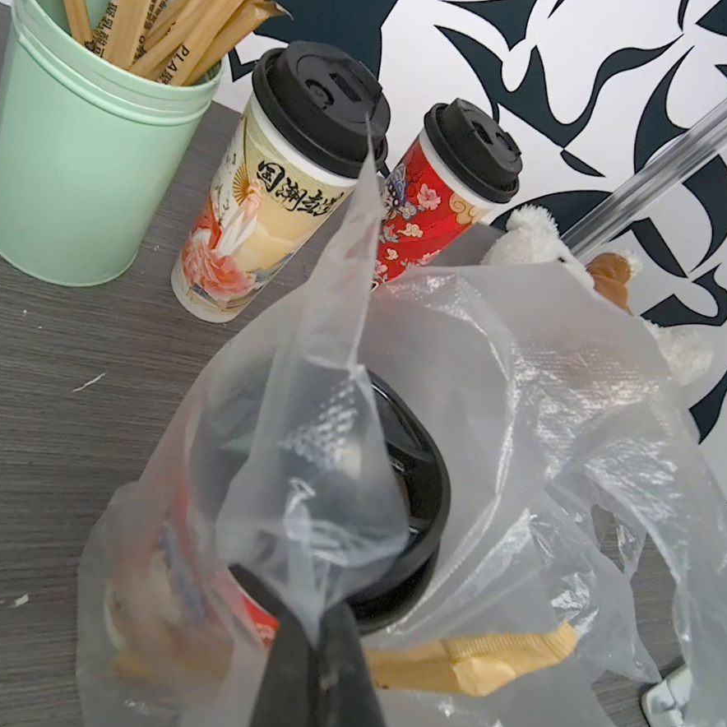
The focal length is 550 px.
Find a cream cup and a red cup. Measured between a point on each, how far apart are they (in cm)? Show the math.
Cream cup: pixel (275, 196), depth ≈ 31.1 cm
Red cup: pixel (430, 196), depth ≈ 40.3 cm
Offset across the image ≈ 11.0 cm
Depth offset = 40.3 - 31.1 = 9.2 cm
Total distance = √(offset across the image² + depth offset²) = √(11.0² + 9.2²) = 14.3 cm
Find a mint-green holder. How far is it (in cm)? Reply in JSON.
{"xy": [83, 161], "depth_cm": 28.5}
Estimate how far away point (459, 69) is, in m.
0.64
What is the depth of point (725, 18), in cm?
64.1
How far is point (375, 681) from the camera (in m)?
0.15
